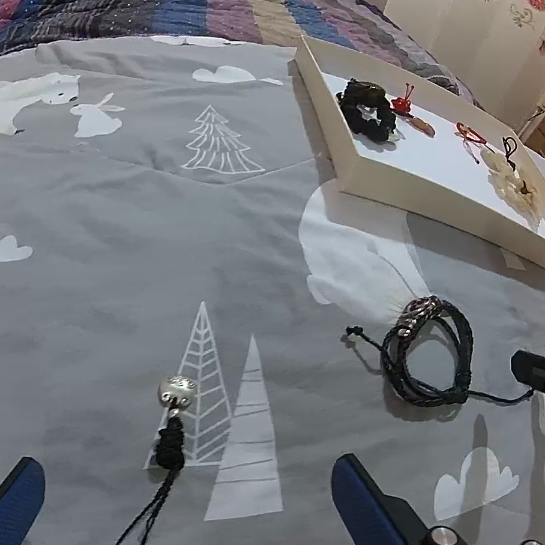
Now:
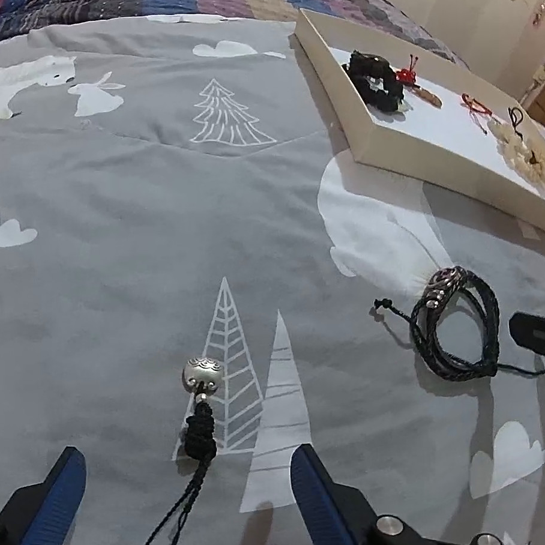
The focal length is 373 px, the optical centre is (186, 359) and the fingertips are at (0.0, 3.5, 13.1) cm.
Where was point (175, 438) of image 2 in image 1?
[148, 449]
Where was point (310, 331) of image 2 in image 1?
[281, 355]
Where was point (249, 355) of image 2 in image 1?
[221, 375]
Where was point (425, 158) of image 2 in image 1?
[409, 189]
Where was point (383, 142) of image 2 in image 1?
[366, 173]
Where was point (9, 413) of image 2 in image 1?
out of view
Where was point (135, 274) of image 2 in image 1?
[120, 294]
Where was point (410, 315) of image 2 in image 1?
[381, 343]
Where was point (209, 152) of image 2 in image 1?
[198, 179]
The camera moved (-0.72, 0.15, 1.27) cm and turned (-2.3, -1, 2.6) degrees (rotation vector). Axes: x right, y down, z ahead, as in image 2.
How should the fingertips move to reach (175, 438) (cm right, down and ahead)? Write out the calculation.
Same point in image 1: (148, 449)
Lens distortion: small
With the camera's turn undone = (148, 449) rotated by (2.3, 1, -2.6) degrees = (159, 435)
Disparity in x = 159 − 175 = -16 px
Pixels from centre = 159 − 186 = -27 px
Depth = (focal length × move right − pixels from centre × move ahead) ÷ disparity = (373 × (-0.72) − (-27) × 1.27) ÷ (-16) = (-268.56 − (-34.29)) ÷ (-16) = -234.27 ÷ (-16) = 14.6 cm
Right of the camera = (x − centre x) × depth ÷ focal length = (175 − 186) × 14.6 ÷ 373 = -0.4 cm
Down from the camera = (y − centre y) × depth ÷ focal length = (438 − 359) × 14.6 ÷ 373 = 3.1 cm
Offset = (right, down, depth) − fingertips = (-0.4, 3.1, 14.6) − (0.0, 3.5, 13.1) = (-0.4, -0.4, 1.5) cm
If I closed now, would that point be between the fingertips? no
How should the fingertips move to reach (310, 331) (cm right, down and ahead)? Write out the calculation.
Same point in image 1: (281, 355)
Lens distortion: too large to triangulate
Estimated depth ≈ 16.0 cm
Right of the camera ≈ 5.6 cm
Down from the camera ≈ -1.3 cm
Offset = (right, down, depth) − fingertips = (5.6, -1.3, 16.0) − (0.0, 3.5, 13.1) = (5.6, -4.8, 2.9) cm
If I closed now, would that point be between the fingertips? no
